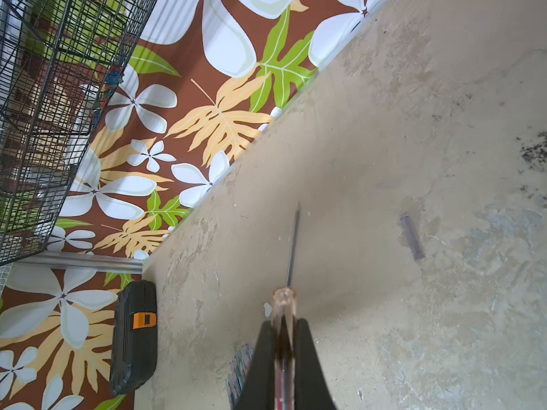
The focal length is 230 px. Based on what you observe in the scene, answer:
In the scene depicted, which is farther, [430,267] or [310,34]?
[310,34]

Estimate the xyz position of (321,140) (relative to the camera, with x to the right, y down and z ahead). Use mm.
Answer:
(83, -104, 394)

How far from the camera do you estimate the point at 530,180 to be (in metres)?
0.206

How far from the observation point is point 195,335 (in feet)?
1.691

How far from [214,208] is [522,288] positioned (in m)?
0.543

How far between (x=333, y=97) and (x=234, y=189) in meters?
0.283

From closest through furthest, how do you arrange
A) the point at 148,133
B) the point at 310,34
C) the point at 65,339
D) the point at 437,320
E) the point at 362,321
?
1. the point at 437,320
2. the point at 362,321
3. the point at 310,34
4. the point at 148,133
5. the point at 65,339

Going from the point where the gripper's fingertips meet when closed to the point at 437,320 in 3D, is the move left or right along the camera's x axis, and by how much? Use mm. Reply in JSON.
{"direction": "right", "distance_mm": 164}

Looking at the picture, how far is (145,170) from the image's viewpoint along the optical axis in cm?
57.1

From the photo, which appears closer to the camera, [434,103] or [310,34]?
[434,103]

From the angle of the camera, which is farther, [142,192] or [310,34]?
[142,192]

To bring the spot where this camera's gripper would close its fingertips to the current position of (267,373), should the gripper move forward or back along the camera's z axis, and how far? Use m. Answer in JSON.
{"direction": "back", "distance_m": 0.028}

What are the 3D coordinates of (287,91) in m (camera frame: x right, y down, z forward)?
(0.031, -0.230, 0.499)

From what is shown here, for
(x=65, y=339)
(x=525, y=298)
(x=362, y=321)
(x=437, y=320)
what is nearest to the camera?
(x=525, y=298)

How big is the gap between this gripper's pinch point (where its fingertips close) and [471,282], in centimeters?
22.7

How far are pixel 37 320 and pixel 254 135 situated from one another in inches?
29.44

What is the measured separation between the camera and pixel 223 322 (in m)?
0.461

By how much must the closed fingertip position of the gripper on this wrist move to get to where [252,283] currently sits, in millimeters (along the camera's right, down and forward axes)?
(-42, 86, 334)

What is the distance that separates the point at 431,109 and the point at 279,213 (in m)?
0.266

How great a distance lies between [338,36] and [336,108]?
0.159 metres

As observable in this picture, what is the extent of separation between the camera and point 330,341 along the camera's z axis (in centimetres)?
30.2

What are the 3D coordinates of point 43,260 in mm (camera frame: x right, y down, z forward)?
(-680, 152, 702)

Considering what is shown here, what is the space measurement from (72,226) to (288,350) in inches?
31.58

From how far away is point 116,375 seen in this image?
59.3 cm

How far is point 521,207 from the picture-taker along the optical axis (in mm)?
206

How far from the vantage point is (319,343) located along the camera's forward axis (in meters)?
0.312

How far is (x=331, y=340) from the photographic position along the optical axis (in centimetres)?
30.1
